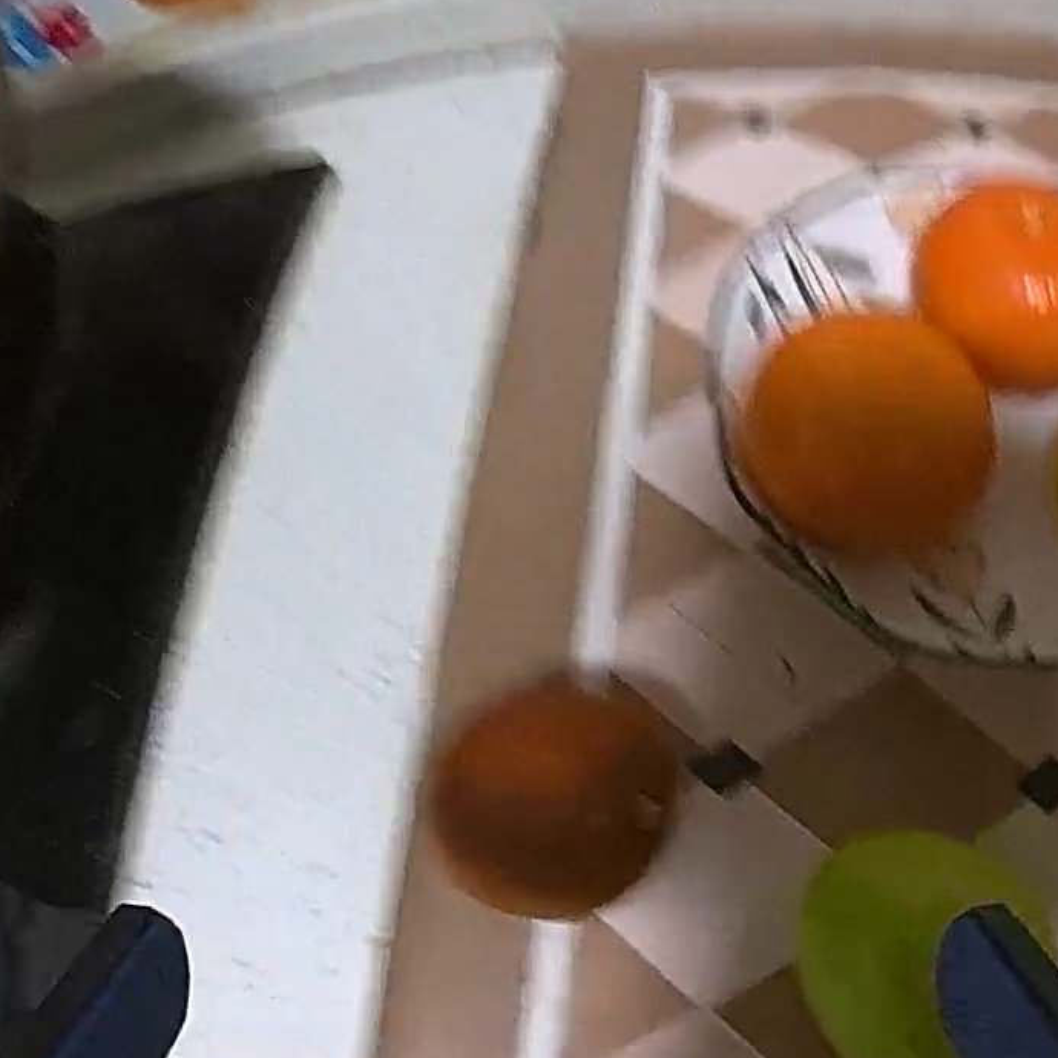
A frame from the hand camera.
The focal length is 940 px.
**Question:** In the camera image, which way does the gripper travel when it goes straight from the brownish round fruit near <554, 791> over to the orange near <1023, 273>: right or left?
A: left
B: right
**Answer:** B

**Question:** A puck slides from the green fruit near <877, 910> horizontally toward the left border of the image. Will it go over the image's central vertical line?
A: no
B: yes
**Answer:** B

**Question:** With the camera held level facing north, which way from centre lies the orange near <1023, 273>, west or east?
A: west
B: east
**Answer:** B

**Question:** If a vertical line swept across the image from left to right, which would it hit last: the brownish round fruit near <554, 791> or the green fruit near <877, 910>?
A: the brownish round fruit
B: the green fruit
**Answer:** B

